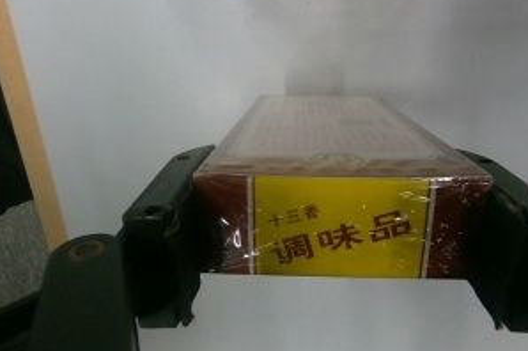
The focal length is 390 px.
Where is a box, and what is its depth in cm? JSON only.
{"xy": [339, 192], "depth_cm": 6.5}
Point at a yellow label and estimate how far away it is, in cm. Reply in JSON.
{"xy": [339, 226], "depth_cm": 6.7}
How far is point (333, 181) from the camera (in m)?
0.065
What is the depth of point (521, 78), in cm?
21.2
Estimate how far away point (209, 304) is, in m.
0.272
